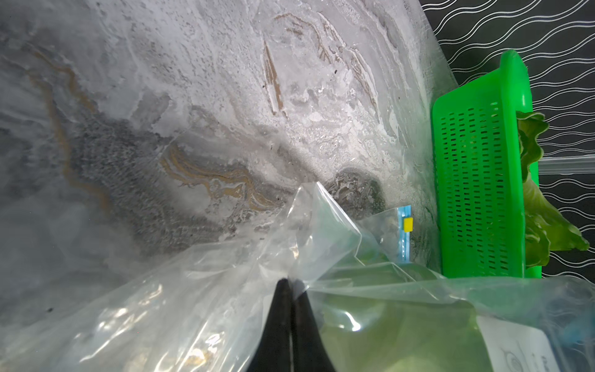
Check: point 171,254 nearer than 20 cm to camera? Yes
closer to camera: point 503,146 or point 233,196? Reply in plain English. Comparing point 503,146 with point 233,196, the nearer to the camera is point 233,196.
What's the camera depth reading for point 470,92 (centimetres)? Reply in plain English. In camera coordinates, point 470,92 has a depth of 30.2 cm.
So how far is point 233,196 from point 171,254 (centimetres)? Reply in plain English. The actual distance between point 233,196 and point 171,254 is close to 4.6 cm.
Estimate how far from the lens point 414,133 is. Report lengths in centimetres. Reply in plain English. The depth of point 414,133 is 31.0 cm.
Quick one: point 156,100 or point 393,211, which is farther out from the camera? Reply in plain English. Between point 393,211 and point 156,100, the greater distance from the camera belongs to point 393,211.
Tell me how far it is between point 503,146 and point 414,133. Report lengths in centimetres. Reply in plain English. A string stretched from point 503,146 to point 414,133 would measure 10.6 cm.
